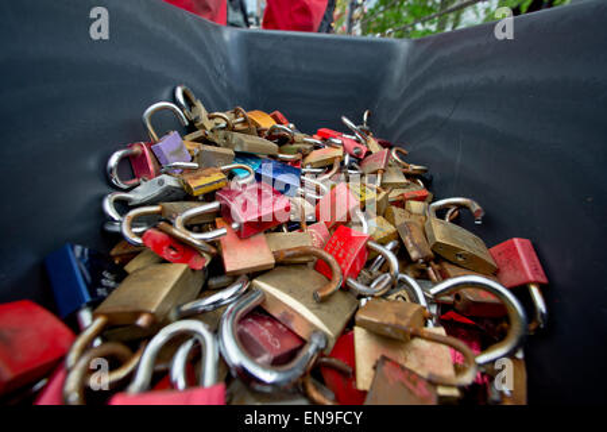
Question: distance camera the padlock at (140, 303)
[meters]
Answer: ~0.133m

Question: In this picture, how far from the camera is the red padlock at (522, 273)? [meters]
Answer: ~0.168m

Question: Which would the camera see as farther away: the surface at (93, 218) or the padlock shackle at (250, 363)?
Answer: the surface at (93, 218)

